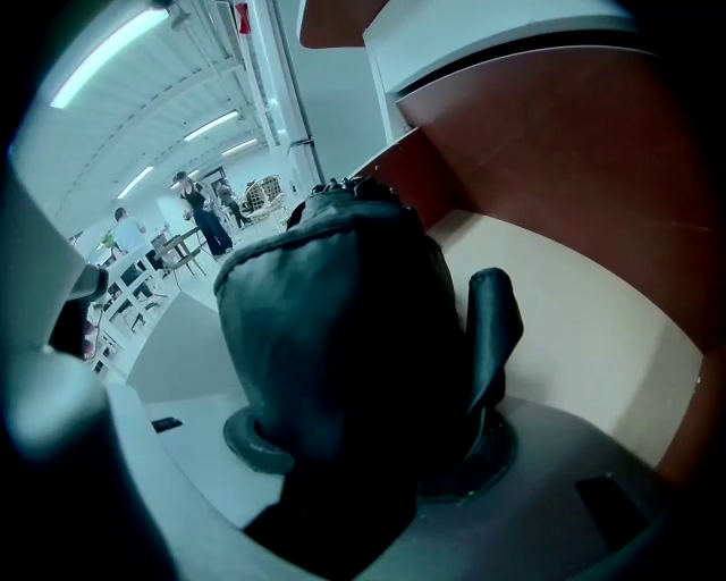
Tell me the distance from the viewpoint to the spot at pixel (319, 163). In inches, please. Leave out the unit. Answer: 15.4
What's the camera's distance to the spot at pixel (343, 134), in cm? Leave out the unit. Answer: 36.9
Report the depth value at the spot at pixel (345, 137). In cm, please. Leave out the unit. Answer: 37.7
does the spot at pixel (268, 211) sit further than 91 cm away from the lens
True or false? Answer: true
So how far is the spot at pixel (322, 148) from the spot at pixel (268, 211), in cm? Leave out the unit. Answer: 142.4
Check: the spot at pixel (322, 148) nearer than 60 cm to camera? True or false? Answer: true
